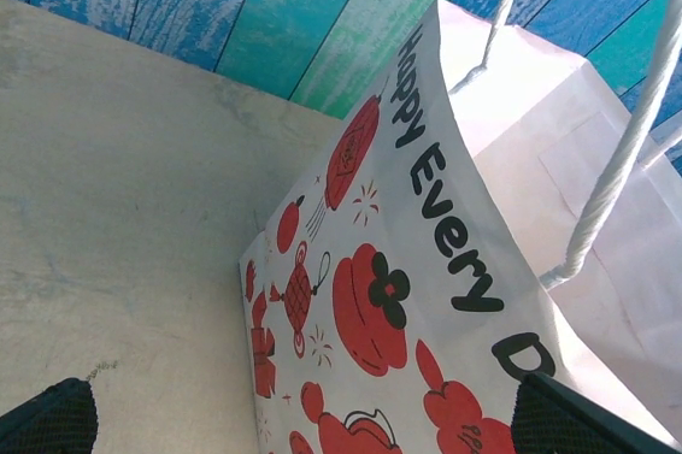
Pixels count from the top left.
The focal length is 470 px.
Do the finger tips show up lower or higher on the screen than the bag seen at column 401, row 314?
lower
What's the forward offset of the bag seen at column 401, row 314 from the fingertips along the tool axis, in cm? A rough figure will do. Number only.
8
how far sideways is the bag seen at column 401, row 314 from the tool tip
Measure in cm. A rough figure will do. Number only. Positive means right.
+4
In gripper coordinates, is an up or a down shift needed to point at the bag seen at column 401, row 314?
down
